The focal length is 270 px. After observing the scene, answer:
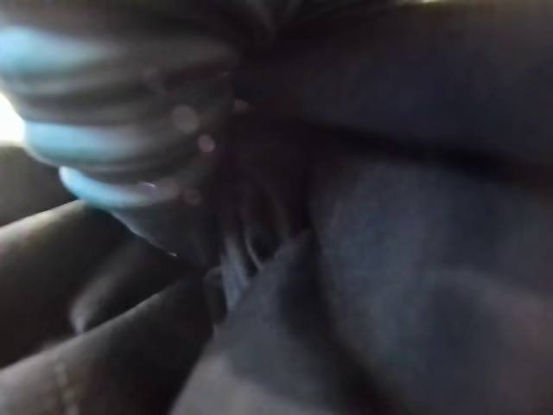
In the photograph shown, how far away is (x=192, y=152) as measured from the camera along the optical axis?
0.260ft

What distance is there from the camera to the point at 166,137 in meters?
0.073

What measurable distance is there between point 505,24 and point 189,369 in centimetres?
11.0

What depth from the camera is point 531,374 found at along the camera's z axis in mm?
48

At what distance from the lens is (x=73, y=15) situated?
51 mm

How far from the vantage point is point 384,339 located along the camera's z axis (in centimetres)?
6.2

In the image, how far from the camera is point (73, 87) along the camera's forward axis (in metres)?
0.058

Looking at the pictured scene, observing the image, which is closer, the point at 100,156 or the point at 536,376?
the point at 536,376

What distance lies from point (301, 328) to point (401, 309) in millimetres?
23

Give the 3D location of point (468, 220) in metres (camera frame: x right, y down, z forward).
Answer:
(0.046, 0.000, 0.061)

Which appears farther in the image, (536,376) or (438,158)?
(438,158)

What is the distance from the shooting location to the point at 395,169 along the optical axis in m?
0.077

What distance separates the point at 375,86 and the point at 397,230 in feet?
0.144

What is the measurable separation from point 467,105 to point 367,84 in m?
0.028

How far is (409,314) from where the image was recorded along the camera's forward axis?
2.39 inches

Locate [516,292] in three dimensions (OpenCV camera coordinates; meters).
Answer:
(0.052, 0.015, 0.055)

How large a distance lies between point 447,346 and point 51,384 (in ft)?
0.310

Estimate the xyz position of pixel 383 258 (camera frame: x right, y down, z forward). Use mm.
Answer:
(28, 9, 64)

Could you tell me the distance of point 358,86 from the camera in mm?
85

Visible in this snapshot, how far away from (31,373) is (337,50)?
122mm
